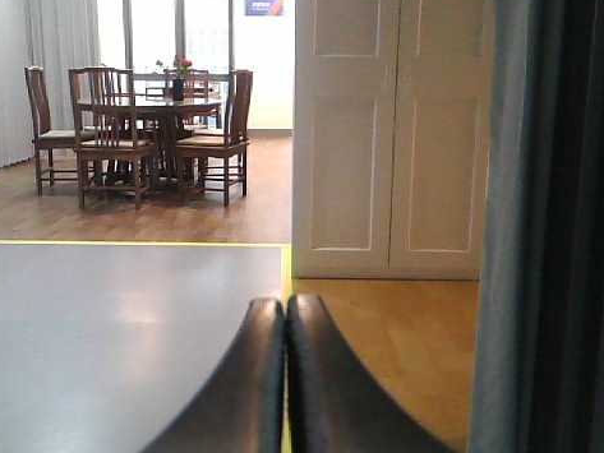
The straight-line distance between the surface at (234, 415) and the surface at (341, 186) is 2702 millimeters.
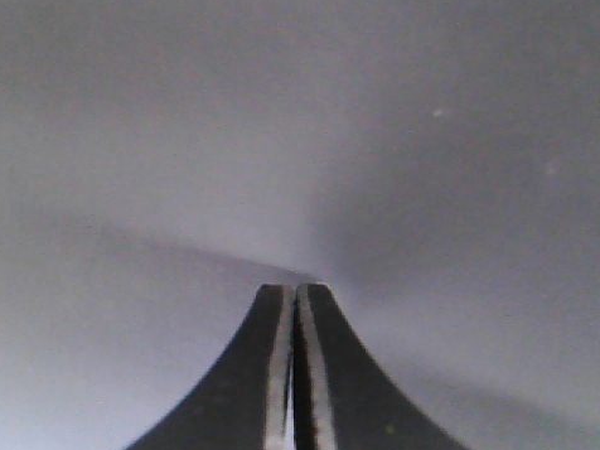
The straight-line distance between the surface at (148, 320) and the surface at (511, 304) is 80 millimeters.
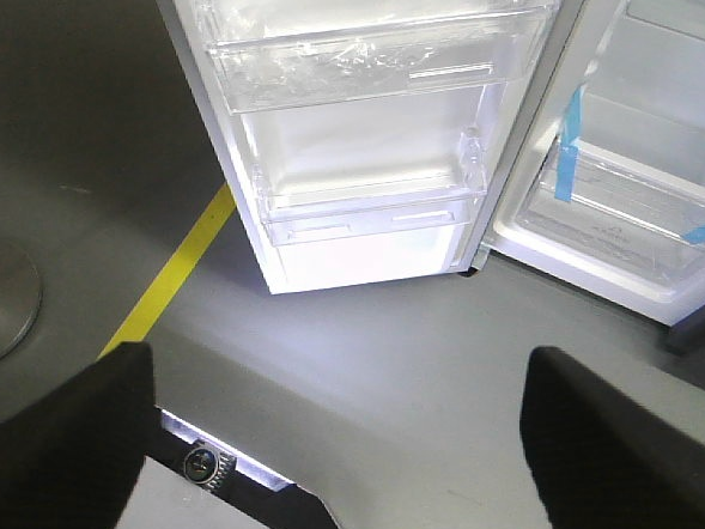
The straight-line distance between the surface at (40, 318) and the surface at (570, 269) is 1001 millimeters.
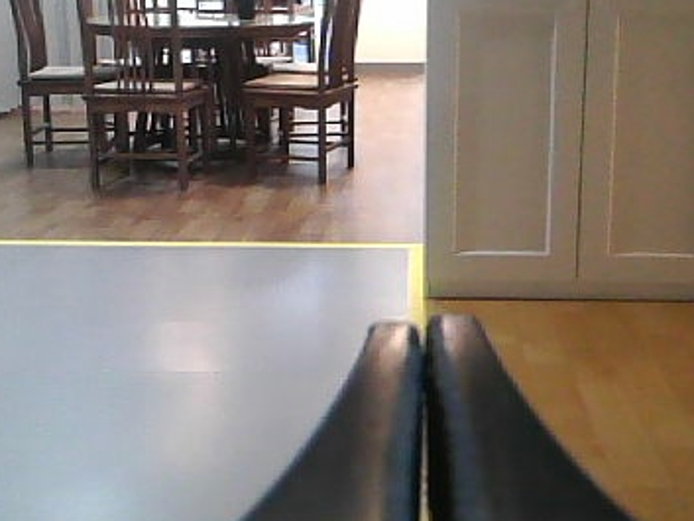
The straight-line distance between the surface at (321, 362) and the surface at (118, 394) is 500 millimeters.
